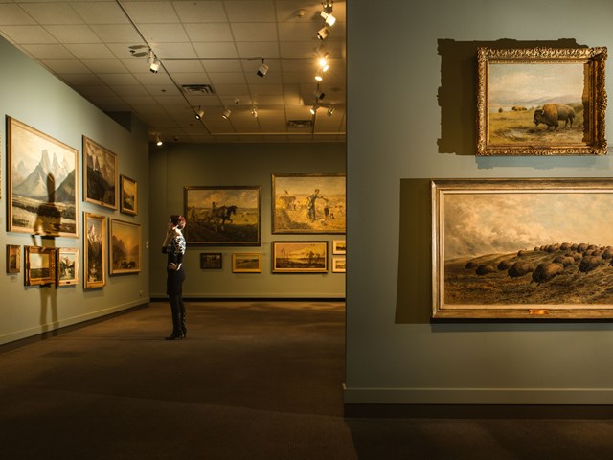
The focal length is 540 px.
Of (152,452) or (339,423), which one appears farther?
(339,423)

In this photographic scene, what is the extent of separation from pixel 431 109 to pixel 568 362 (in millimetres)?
2670

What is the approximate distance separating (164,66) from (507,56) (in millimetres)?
8200

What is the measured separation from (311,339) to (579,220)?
577 centimetres

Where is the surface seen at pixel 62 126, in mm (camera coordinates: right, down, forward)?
(-4810, -2032, 10609)

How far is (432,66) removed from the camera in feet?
16.6

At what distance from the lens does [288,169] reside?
1888cm

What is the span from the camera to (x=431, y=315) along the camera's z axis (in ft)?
16.3

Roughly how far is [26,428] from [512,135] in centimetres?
511

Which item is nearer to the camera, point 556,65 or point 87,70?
point 556,65

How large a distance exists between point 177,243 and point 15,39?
490cm

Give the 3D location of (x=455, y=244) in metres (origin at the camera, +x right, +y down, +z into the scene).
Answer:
(1.38, 0.14, 5.00)

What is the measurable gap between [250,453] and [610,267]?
3622mm

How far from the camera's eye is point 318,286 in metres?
18.6

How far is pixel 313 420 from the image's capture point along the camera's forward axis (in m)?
5.03

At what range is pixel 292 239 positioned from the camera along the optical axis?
1867 cm

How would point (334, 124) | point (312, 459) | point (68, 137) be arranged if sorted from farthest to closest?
point (334, 124) > point (68, 137) > point (312, 459)

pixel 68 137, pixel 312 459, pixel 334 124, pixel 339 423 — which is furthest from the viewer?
pixel 334 124

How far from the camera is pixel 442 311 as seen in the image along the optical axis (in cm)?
495

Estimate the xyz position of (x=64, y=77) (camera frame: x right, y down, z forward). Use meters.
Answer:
(-5.40, -3.41, 12.02)

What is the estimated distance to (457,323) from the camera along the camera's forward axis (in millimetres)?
4996

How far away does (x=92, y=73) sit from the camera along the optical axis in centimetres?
1172
